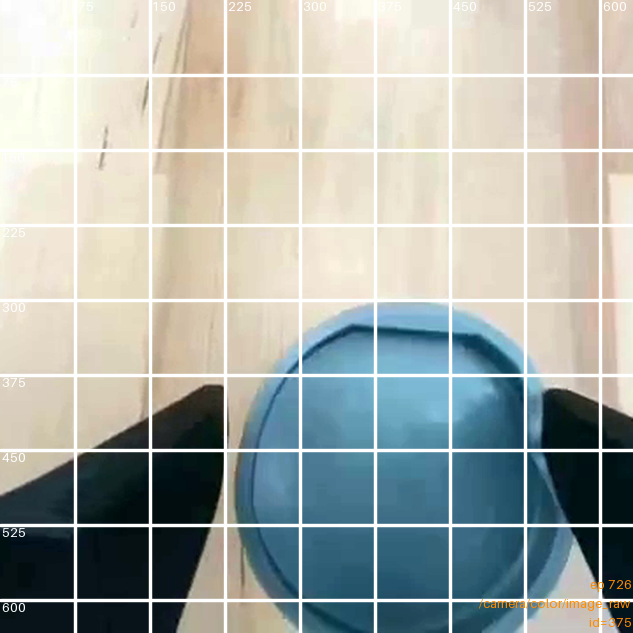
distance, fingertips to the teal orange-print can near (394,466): 0.009 meters
